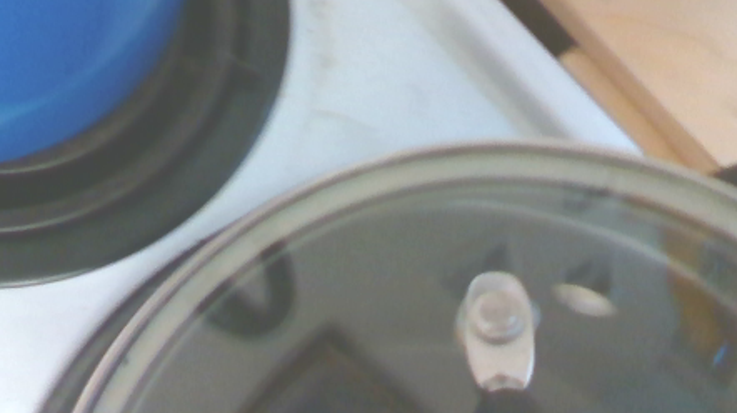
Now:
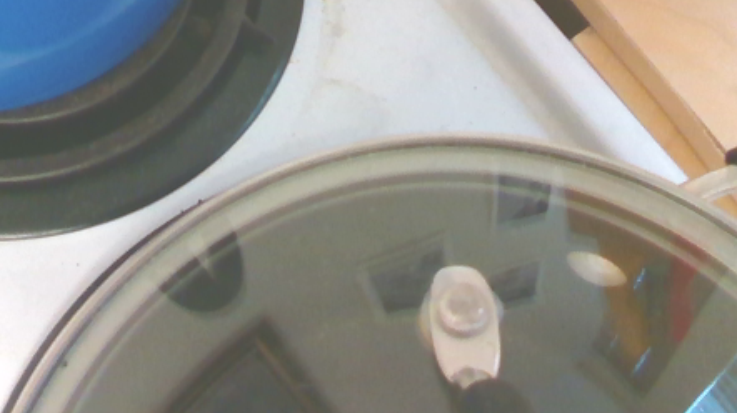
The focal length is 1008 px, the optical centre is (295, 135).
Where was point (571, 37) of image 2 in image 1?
[558, 57]
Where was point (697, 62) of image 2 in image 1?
[686, 73]
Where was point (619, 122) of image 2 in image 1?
[610, 137]
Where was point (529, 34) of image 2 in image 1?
[516, 54]
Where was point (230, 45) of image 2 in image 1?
[221, 84]
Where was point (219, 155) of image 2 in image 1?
[215, 192]
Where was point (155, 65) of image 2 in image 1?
[148, 108]
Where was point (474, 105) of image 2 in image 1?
[465, 128]
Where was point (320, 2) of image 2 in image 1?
[309, 35]
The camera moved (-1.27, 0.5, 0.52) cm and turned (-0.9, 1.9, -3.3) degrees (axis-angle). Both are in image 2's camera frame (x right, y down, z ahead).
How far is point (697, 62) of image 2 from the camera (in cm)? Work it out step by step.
Match in image 1: (686, 73)
Lens distortion: small
With the camera's turn undone = (686, 73) rotated by (0.9, -1.9, 3.3) degrees = (652, 79)
Parallax in x = 652 − 697 = -45 px
Pixels from centre = 652 − 295 = 357 px
Depth = (focal length × move right − pixels from centre × move ahead) / parallax = (1008 × (-1.27) − 357 × 0.52) / (-45) = (-1280.16 − 185.64) / (-45) = -1465.8 / (-45) = 32.6 cm
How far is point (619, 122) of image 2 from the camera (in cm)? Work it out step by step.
Match in image 1: (610, 137)
Lens distortion: small
With the camera's turn undone = (610, 137) rotated by (0.9, -1.9, 3.3) degrees = (574, 138)
Parallax in x = 574 − 619 = -45 px
Pixels from centre = 574 − 295 = 279 px
Depth = (focal length × move right − pixels from centre × move ahead) / parallax = (1008 × (-1.27) − 279 × 0.52) / (-45) = (-1280.16 − 145.08) / (-45) = -1425.24 / (-45) = 31.7 cm
